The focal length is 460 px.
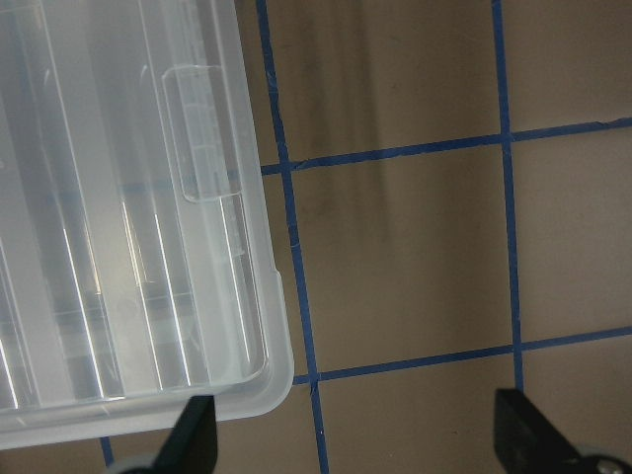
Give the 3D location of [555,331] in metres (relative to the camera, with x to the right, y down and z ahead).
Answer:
(0.274, 0.109, 0.529)

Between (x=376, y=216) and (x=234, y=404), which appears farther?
(x=376, y=216)

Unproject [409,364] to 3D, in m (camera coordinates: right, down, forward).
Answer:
(0.104, 0.147, 0.526)

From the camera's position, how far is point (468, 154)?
0.490 m

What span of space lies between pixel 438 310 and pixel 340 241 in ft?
0.453

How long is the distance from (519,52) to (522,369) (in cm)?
35.2

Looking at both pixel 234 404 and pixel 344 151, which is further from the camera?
pixel 344 151

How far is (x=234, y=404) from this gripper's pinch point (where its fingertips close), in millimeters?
222

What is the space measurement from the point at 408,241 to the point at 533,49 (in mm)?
237

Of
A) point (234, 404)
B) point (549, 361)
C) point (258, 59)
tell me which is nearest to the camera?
point (234, 404)

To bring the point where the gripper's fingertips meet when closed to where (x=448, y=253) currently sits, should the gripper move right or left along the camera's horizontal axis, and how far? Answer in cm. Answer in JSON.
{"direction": "right", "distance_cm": 13.2}

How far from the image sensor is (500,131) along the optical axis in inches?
19.20

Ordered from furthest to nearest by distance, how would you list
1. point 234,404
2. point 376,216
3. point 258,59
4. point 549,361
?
1. point 549,361
2. point 376,216
3. point 258,59
4. point 234,404

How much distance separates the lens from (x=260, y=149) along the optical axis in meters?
0.477

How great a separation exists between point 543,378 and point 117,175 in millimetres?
514

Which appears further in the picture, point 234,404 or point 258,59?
point 258,59

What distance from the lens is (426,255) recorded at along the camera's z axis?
506mm

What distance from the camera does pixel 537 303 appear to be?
52.2cm

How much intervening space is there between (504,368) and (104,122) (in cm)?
49.6

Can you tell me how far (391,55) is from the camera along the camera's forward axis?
469mm

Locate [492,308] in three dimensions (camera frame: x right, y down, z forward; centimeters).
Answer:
(19.7, 8.1, 52.0)

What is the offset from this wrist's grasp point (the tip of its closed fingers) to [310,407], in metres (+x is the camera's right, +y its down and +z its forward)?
(-0.020, 0.138, 0.368)

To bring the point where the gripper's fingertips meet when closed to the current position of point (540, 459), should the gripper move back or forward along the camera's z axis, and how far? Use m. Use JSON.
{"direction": "back", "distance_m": 0.045}

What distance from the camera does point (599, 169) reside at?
0.500 metres

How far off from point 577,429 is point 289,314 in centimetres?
37.6

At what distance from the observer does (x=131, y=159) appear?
41.6 cm

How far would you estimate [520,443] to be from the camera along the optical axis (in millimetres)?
126
